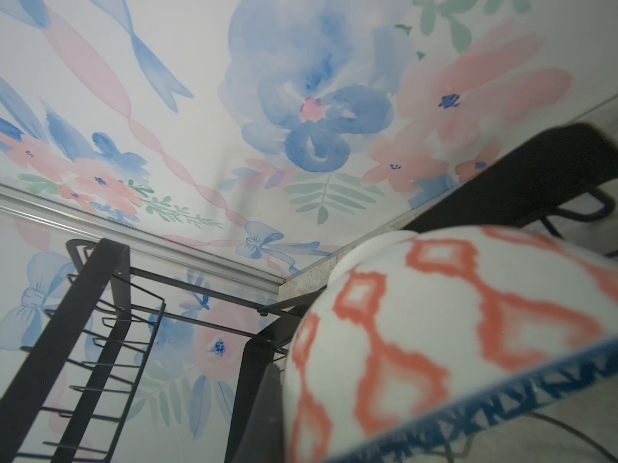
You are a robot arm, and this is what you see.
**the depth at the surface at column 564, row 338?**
Close to 4.6cm.

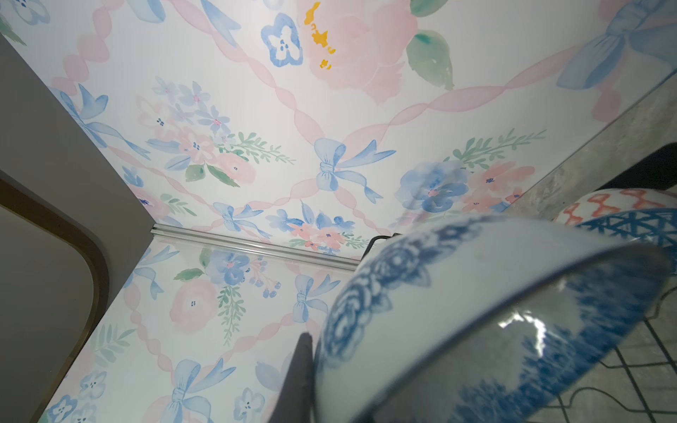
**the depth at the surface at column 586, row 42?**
Close to 27.2cm.

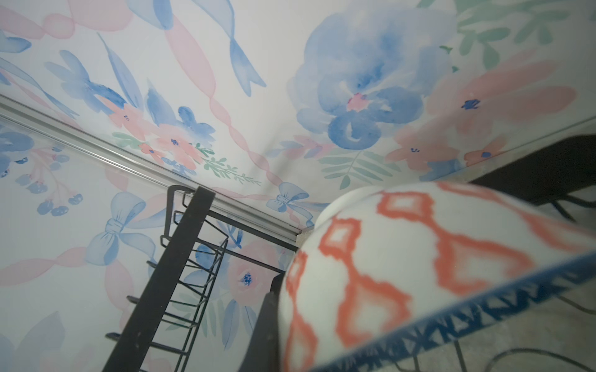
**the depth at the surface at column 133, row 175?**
Close to 47.2cm.

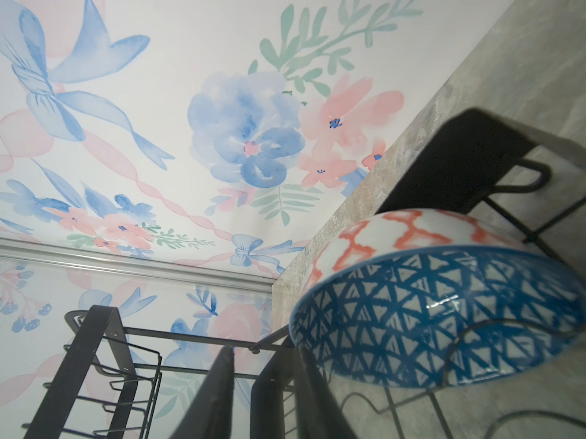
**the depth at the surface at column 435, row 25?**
Close to 20.5cm.

